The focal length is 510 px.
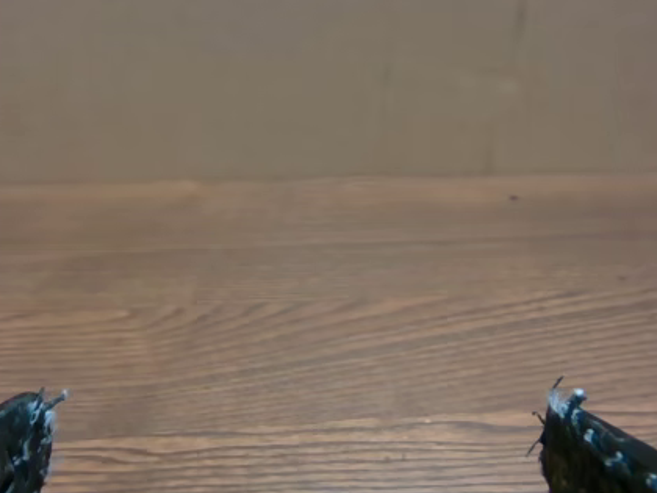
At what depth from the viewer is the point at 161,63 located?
1.770 ft

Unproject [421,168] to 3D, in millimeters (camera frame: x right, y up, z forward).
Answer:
(116, 98, 646)

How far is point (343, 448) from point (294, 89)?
411 millimetres

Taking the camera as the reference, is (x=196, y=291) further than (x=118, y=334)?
Yes

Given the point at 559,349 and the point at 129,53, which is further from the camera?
the point at 129,53

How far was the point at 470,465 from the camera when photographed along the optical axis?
284 mm

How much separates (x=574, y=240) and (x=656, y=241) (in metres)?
0.08

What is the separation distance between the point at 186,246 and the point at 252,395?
19.9cm

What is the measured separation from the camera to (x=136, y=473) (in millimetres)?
269

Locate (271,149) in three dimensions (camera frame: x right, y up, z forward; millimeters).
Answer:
(-69, 116, 606)

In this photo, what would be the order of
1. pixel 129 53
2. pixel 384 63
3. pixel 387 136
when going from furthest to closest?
pixel 387 136, pixel 384 63, pixel 129 53

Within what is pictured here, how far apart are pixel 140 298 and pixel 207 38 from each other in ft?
0.97

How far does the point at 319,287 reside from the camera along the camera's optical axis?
42.4 centimetres

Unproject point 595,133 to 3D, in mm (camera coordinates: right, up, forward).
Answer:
(338, 143, 657)

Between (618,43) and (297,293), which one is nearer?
(297,293)

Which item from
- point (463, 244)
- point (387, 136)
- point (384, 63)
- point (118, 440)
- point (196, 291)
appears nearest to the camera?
point (118, 440)

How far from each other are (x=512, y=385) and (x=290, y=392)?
0.14m

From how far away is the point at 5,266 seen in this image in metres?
0.43

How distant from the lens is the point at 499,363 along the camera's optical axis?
0.35 m

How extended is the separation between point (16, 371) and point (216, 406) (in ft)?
0.46

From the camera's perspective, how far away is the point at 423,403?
321mm

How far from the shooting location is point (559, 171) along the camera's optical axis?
66.9 cm

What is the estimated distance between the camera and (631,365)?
35.9cm
